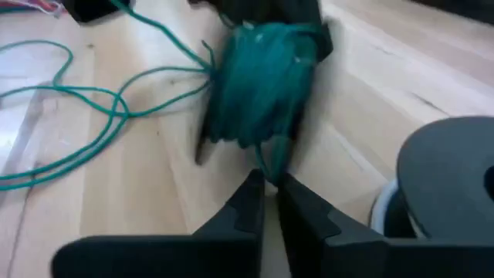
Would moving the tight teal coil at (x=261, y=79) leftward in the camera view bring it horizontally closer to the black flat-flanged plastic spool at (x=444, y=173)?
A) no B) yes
A
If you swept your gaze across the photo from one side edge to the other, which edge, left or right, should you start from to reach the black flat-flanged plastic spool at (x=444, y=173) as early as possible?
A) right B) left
A
